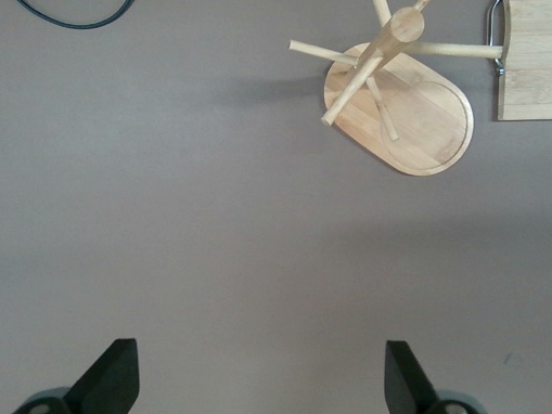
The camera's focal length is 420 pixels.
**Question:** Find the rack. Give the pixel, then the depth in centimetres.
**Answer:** (x=397, y=93), 57.1 cm

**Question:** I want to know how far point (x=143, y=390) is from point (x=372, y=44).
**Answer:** 60.4 cm.

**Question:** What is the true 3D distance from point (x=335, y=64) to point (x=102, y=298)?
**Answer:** 48.6 cm.

